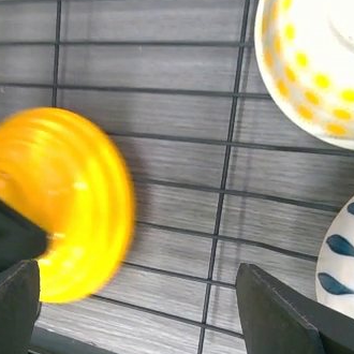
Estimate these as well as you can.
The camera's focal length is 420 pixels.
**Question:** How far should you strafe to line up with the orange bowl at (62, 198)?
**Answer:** 1.6 in to the left, roughly.

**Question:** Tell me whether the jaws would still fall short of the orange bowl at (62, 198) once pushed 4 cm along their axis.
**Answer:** yes

